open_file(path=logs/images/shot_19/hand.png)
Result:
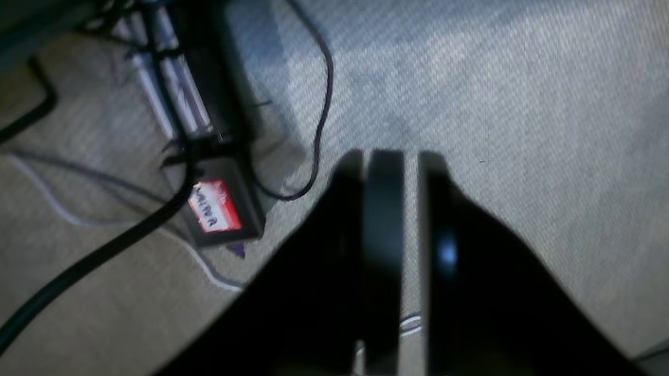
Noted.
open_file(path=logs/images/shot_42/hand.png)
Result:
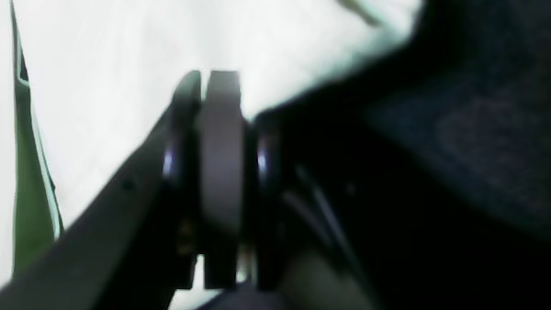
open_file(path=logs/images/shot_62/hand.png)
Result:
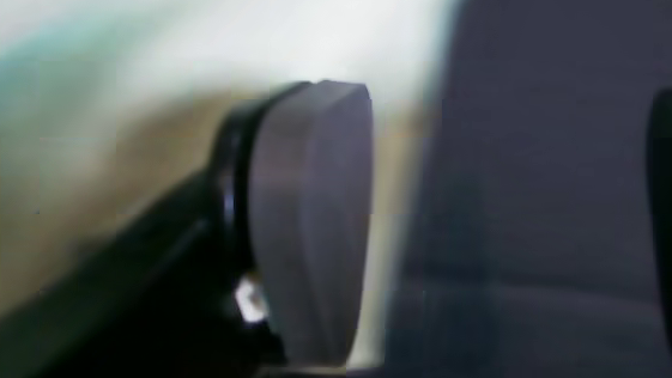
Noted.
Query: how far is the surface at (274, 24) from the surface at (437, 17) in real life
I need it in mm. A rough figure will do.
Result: 46
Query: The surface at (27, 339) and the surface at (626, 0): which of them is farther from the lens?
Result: surface at (626, 0)
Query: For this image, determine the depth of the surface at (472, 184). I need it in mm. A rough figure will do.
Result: 201
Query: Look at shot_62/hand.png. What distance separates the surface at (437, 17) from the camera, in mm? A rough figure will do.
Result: 191
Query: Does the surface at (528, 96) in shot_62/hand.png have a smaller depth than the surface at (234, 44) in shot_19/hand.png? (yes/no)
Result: yes
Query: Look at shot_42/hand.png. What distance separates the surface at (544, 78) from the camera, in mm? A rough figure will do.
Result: 87
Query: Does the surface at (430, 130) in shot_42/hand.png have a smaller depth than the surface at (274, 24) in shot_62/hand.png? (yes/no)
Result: yes
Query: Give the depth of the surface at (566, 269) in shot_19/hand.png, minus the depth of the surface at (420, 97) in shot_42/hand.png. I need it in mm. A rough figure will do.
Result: 758
